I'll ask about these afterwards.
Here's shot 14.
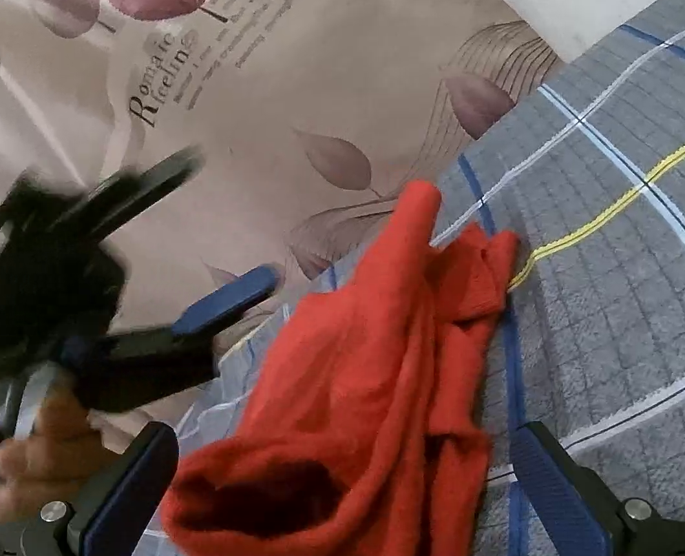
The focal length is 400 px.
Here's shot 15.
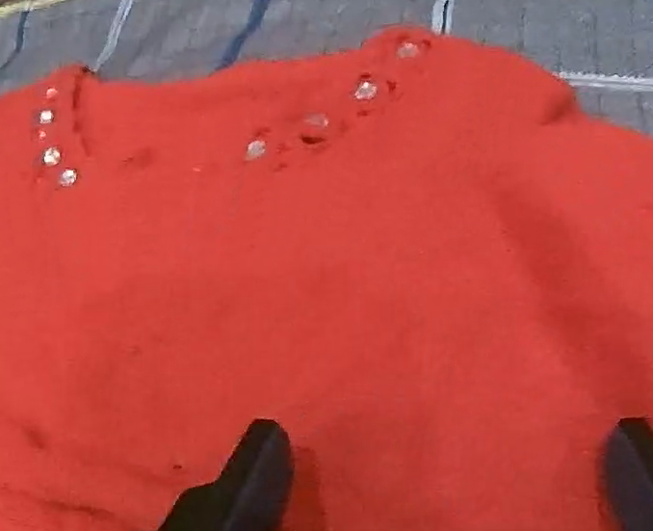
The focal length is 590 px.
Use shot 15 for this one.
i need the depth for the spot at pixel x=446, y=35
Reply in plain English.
Somewhere near 22.4 cm.
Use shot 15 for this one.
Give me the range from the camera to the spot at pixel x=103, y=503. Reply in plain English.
Its depth is about 13.2 cm.
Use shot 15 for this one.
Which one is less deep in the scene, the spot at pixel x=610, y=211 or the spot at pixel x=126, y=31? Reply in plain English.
That's the spot at pixel x=610, y=211.
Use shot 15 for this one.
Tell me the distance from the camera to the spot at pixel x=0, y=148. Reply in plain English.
Somewhere near 26.9 cm.
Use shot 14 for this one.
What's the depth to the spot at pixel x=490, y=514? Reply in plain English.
Depth: 12.5 cm.
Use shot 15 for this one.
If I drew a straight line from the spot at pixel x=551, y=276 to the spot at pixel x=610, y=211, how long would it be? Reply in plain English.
Around 2.6 cm, point to point.
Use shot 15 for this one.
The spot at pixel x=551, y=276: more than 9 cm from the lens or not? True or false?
True
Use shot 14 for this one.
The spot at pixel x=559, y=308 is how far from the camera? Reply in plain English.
It's about 16.6 cm away.
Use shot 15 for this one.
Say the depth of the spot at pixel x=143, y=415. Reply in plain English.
Maybe 14.5 cm.
